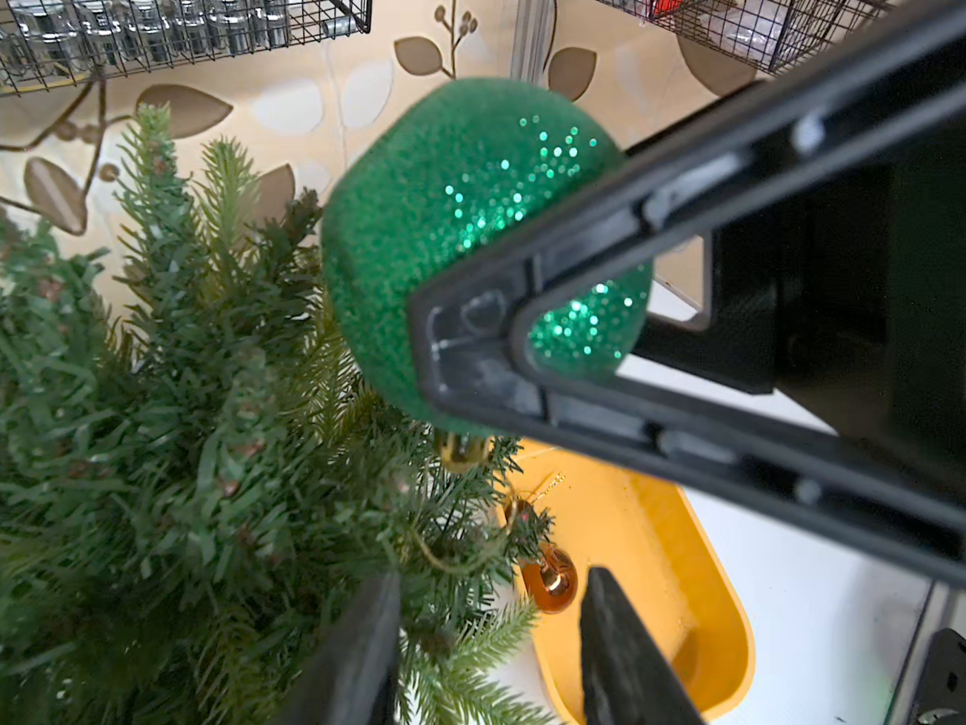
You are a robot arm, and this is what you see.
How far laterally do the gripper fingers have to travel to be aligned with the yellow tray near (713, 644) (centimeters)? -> It's 17.6 centimeters right.
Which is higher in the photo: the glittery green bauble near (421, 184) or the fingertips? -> The glittery green bauble near (421, 184) is higher in the photo.
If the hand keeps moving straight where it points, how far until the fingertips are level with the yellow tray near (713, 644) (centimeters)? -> Roughly 17.8 centimeters ahead of the tips.
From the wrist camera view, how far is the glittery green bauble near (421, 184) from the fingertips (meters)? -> Estimated at 0.073 meters.
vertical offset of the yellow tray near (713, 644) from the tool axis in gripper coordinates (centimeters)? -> It's 31.2 centimeters down in the gripper's frame.
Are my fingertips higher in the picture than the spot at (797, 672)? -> Yes.
